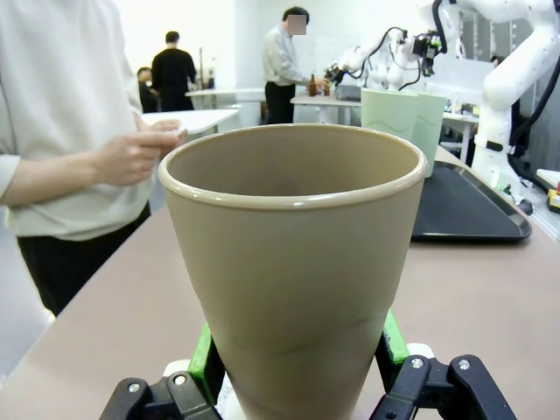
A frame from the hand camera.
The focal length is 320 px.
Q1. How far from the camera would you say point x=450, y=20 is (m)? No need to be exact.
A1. 0.8 m

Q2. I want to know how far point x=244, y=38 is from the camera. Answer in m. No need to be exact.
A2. 3.6 m

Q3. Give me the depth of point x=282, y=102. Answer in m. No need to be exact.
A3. 2.5 m

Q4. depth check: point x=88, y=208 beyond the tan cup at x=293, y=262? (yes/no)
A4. Yes

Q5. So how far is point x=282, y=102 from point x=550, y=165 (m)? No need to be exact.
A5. 3.1 m

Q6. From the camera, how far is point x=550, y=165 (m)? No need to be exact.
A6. 2.7 m

